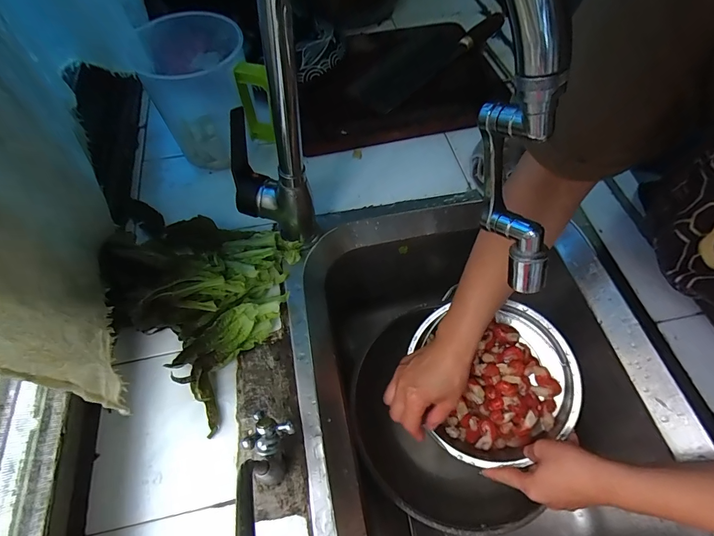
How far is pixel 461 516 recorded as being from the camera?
1.447 feet

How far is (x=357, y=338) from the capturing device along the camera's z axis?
0.614 meters

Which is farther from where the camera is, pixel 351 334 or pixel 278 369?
pixel 351 334

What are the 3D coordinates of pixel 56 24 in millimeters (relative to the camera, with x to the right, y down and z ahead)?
(-342, -276, 416)

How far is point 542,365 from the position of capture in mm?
531

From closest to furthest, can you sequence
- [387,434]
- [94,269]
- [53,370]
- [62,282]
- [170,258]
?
1. [53,370]
2. [62,282]
3. [94,269]
4. [170,258]
5. [387,434]

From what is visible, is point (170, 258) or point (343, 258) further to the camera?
point (343, 258)

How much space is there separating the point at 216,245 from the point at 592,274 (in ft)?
1.510

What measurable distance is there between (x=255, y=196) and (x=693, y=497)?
47.6 cm

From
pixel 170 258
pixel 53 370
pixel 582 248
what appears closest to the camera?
pixel 53 370

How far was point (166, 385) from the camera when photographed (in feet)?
1.244

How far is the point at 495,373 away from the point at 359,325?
22.1 cm

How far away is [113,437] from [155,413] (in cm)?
4.3

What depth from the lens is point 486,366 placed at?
52.1 cm

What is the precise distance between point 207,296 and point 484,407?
1.316 ft

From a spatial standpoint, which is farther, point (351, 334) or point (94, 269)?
point (351, 334)

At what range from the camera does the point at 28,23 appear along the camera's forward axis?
38.2 cm

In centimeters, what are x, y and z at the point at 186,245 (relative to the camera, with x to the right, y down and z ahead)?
(-20.7, -2.7, 44.6)

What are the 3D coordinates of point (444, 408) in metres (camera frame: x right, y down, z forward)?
(0.102, 0.163, 0.428)

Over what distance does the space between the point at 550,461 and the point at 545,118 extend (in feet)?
1.179

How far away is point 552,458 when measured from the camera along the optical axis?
385 millimetres

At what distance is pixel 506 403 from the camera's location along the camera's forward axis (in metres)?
0.510

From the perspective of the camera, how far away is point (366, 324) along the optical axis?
0.621 meters
